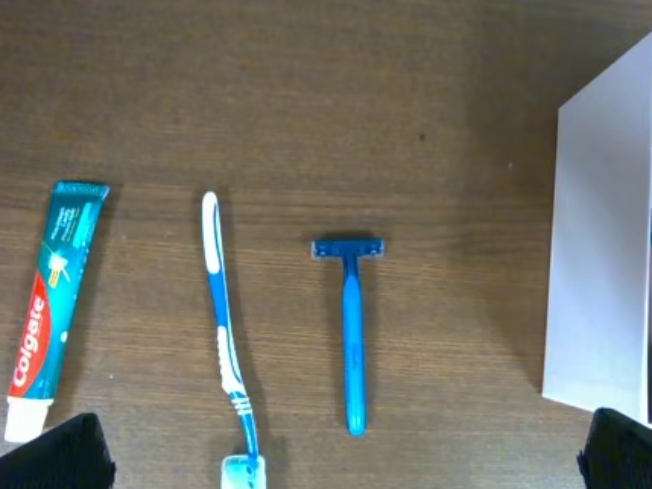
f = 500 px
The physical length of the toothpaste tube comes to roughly fifteen centimetres.
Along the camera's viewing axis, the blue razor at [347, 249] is twenty-nine centimetres out.
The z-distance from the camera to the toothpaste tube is twenty-eight centimetres.
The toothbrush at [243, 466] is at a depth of twenty-seven centimetres.
